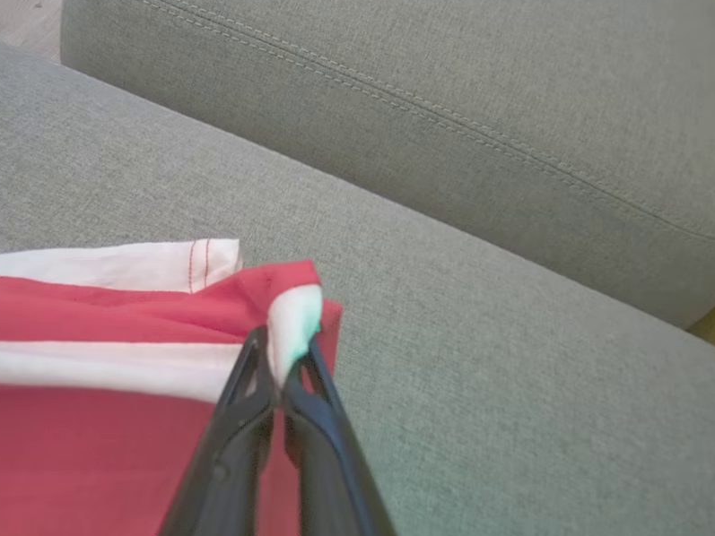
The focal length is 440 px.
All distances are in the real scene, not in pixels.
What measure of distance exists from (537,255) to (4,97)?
0.332 meters

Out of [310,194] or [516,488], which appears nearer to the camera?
[516,488]

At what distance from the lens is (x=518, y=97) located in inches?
12.13

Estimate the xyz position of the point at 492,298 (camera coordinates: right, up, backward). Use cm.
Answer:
(5.5, -1.3, -19.6)

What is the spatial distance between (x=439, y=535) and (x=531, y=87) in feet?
0.902

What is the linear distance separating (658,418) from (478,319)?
81mm

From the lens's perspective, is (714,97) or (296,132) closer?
(296,132)

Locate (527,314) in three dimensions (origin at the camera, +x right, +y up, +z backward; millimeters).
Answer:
(69, -20, -198)

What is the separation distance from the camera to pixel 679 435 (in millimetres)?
191

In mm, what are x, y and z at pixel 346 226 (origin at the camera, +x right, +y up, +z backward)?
(-5, 18, -192)

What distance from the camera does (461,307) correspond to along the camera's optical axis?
0.187 meters

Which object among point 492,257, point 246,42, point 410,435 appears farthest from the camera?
point 246,42

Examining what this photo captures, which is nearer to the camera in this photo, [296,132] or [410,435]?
[410,435]

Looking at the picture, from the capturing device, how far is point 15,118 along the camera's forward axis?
16.7 centimetres

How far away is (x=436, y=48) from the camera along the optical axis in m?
0.304

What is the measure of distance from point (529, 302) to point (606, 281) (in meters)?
0.177

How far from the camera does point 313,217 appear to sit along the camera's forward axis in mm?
189

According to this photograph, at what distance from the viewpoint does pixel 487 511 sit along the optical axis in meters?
0.145

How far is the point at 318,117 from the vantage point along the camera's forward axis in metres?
0.308

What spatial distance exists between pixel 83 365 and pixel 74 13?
0.312 metres

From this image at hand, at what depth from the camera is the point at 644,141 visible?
12.67 inches

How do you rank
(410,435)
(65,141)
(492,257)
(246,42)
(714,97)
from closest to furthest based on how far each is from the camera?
(410,435) < (65,141) < (492,257) < (246,42) < (714,97)

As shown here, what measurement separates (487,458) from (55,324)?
0.479ft
